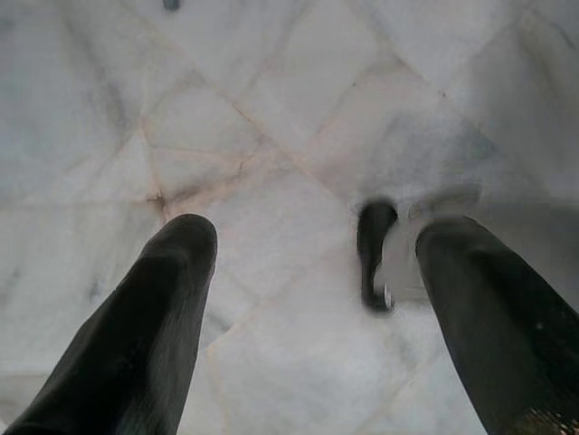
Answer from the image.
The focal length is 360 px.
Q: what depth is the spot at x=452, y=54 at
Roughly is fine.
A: 0.60 m
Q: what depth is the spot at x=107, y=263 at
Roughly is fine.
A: 0.67 m
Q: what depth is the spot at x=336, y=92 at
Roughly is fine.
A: 0.62 m
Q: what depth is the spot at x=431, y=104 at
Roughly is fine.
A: 0.61 m
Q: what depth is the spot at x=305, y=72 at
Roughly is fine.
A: 0.62 m
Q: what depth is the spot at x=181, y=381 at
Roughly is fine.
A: 0.07 m
